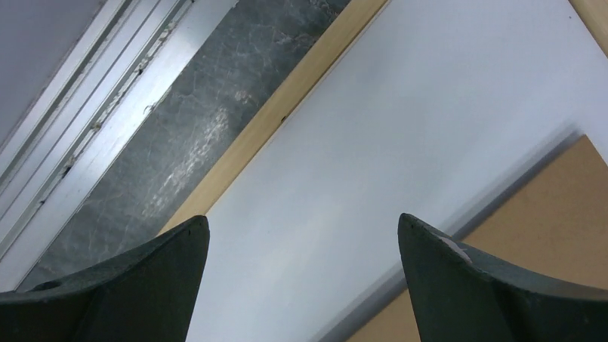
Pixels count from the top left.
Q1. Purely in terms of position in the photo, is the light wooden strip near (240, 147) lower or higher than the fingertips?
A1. higher

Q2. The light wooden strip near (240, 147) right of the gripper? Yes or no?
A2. no

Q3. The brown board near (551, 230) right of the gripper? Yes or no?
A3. yes

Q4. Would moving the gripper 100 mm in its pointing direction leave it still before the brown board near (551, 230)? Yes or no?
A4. no

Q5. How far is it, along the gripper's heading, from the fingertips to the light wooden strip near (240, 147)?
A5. about 8.2 cm

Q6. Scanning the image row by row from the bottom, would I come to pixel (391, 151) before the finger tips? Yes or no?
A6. no

